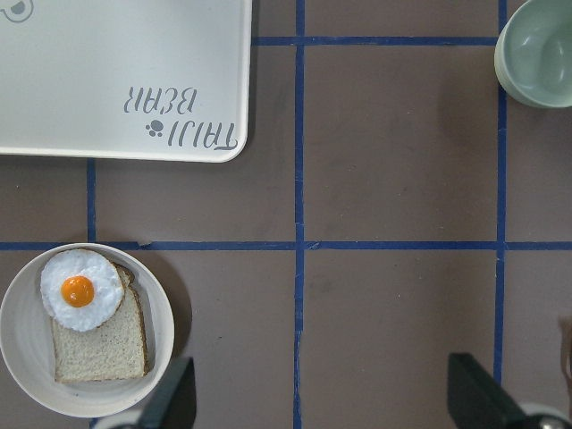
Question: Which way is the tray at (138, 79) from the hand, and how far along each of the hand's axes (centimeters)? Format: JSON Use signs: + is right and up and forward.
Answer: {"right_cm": -18.6, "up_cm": 17.7, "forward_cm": 34.1}

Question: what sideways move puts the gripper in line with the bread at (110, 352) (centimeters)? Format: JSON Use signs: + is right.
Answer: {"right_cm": -21.6}

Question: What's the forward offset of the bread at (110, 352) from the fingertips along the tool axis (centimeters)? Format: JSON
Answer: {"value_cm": 30.1}

